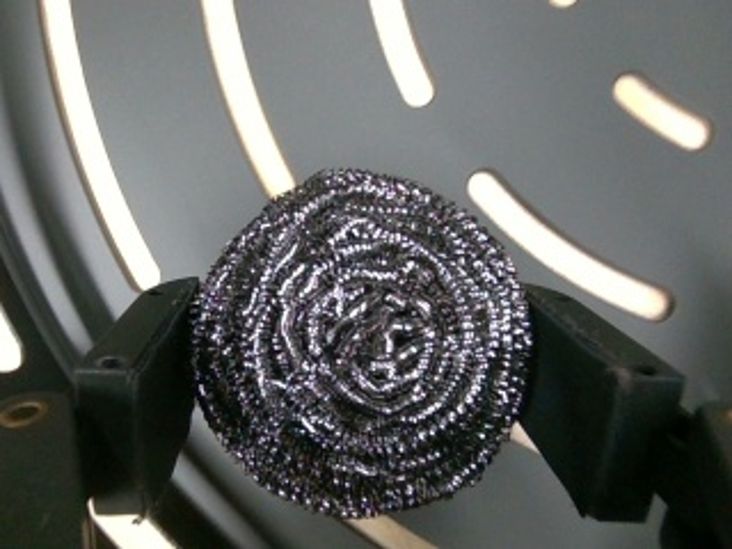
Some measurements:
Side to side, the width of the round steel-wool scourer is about 5.0 cm.
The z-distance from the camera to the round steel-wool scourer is 6.9 cm.
